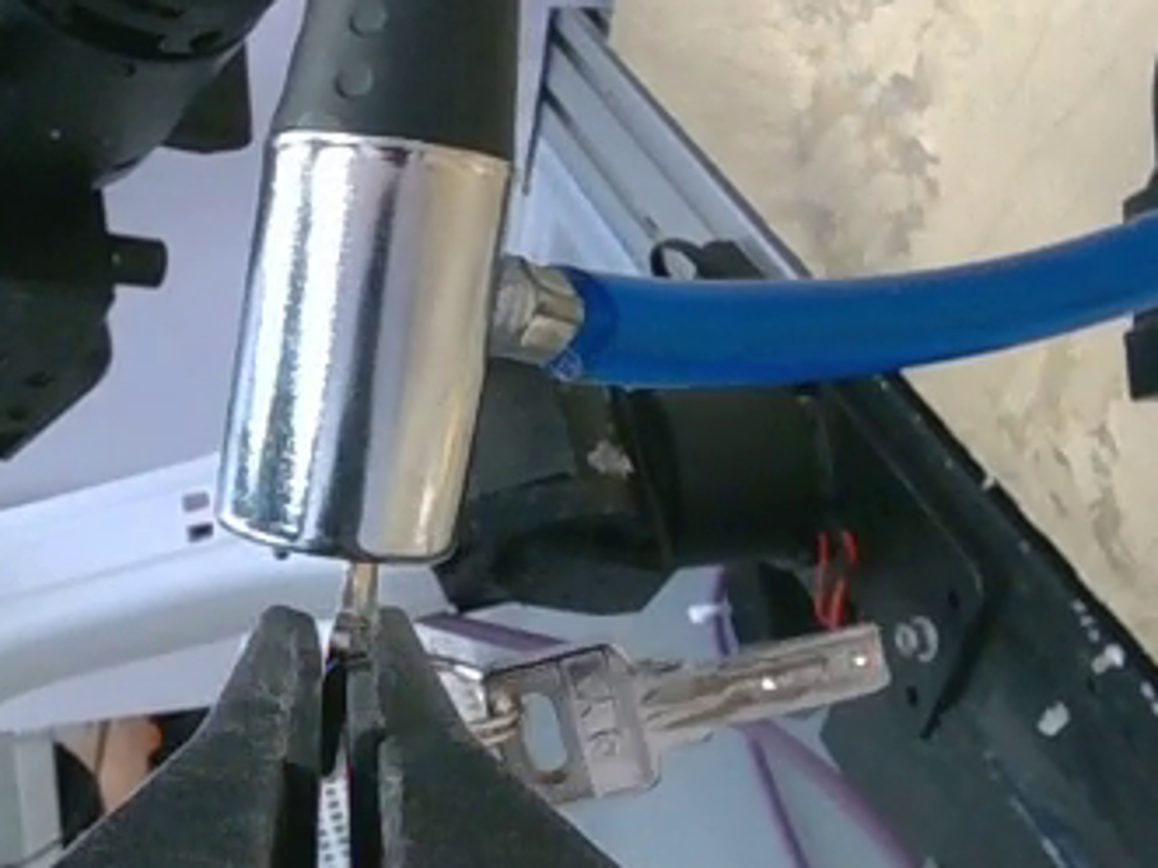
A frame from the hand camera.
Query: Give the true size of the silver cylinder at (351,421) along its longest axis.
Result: 3.5 centimetres.
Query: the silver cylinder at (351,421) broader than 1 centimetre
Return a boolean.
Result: True
